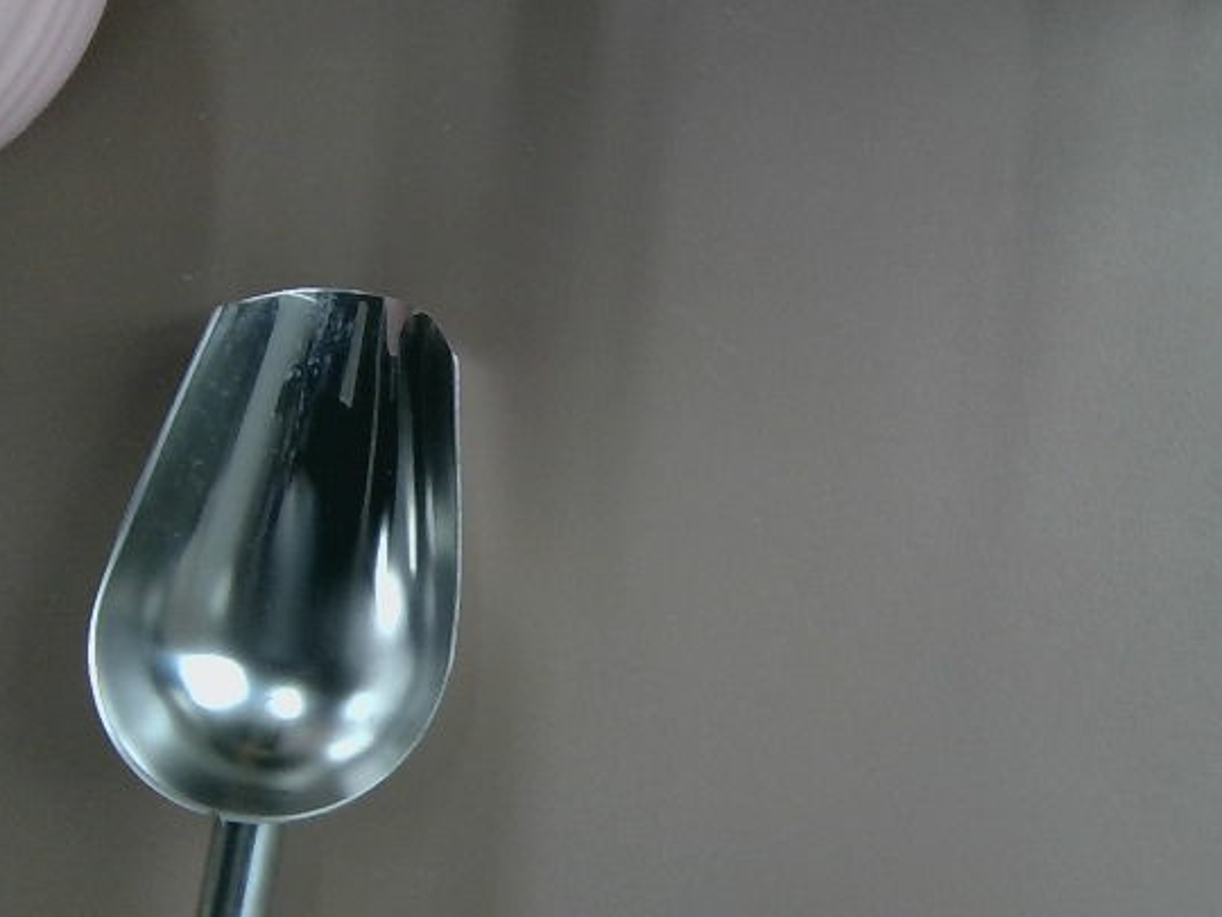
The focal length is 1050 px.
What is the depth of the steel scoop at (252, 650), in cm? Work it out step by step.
Actual size ~ 9.7 cm
Edge pixels: (98, 594), (432, 715)
Apparent size = sqrt((432 - 98)**2 + (715 - 594)**2) = 355 px
Distance = focal length * actual size / apparent size = 1050 * 9.7 / 355 = 28.7 cm
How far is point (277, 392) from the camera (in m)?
0.295
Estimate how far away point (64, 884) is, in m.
0.334
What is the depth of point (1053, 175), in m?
0.315
